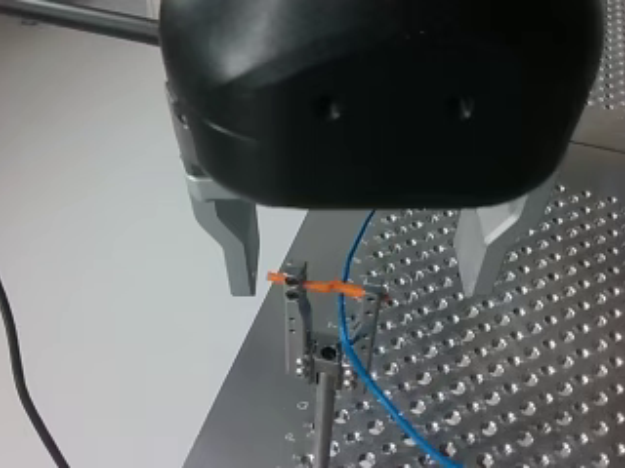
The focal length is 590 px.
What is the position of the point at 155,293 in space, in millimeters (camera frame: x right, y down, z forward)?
(-341, 129, 1286)

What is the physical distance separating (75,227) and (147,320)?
0.347 m

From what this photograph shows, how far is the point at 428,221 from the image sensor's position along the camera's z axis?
17.71 inches

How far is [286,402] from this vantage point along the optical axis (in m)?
0.340

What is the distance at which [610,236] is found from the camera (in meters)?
0.441

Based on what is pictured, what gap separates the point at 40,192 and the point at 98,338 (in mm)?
508

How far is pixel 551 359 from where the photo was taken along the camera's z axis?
0.364m

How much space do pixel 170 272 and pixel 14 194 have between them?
0.490m

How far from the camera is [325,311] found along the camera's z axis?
0.387 m

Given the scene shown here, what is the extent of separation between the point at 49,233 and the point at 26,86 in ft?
2.192

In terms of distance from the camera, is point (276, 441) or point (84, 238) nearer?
point (276, 441)

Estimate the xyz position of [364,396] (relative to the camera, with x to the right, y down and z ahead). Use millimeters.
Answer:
(30, 95, 343)

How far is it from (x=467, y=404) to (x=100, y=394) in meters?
0.930

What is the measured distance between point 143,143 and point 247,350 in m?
1.399

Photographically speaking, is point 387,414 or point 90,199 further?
point 90,199

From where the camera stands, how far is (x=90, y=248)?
1.371 meters

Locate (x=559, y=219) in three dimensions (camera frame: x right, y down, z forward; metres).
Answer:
(0.189, -0.011, 0.455)

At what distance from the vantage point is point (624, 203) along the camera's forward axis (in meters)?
0.468

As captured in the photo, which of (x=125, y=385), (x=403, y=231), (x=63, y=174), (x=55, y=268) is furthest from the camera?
(x=63, y=174)

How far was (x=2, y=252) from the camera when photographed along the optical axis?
135.7 centimetres

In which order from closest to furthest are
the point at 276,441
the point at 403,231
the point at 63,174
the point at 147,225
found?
1. the point at 276,441
2. the point at 403,231
3. the point at 147,225
4. the point at 63,174

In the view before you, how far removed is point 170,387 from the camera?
1.128 metres

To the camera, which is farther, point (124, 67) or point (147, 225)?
point (124, 67)
